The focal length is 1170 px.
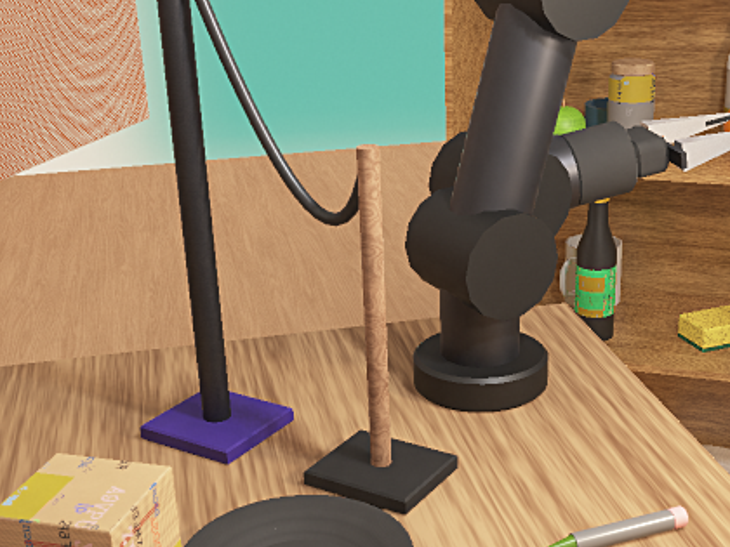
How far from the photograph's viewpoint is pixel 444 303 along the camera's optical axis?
3.547 ft

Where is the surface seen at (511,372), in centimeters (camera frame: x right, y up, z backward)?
(13.5, -9.1, -106.5)

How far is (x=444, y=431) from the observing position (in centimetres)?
103.7

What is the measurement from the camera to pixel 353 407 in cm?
109.1

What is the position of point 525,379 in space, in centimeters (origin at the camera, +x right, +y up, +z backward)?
(14.8, -9.7, -106.5)

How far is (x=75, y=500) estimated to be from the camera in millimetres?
583

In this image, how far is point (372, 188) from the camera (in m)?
0.87

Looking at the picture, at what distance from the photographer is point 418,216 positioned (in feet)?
3.58

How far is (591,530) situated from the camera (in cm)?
84.8

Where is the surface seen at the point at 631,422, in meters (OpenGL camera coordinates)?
(0.240, -0.134, -1.036)

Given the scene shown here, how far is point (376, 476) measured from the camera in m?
0.94

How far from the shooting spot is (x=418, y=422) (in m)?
1.05
